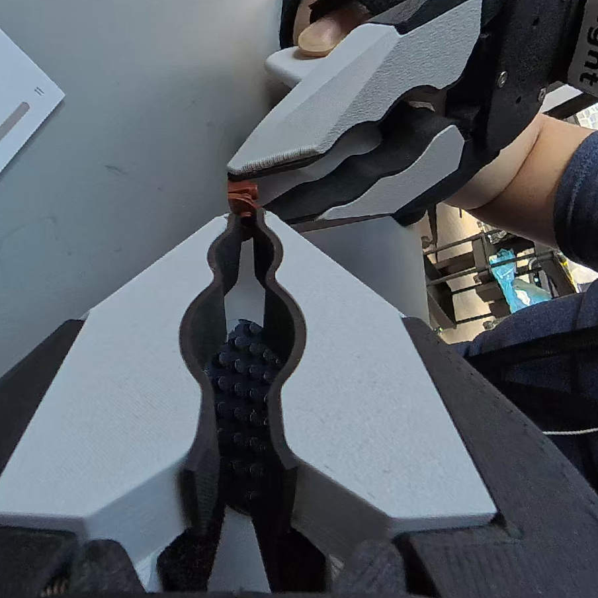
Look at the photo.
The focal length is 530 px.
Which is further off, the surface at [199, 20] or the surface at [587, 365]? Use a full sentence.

For the surface at [199, 20] versus the surface at [587, 365], the deeper object is the surface at [587, 365].

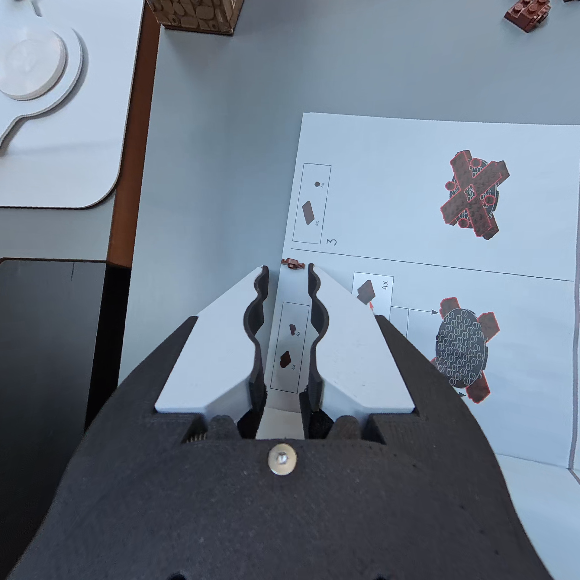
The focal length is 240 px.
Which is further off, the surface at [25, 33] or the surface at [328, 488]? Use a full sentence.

For the surface at [25, 33] versus the surface at [328, 488], the deeper object is the surface at [25, 33].

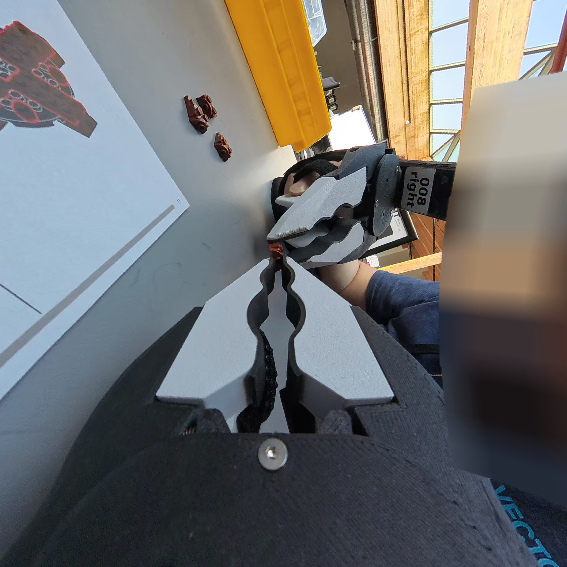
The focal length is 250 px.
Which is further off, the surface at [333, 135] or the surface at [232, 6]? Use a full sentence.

For the surface at [333, 135] versus the surface at [232, 6], the deeper object is the surface at [333, 135].

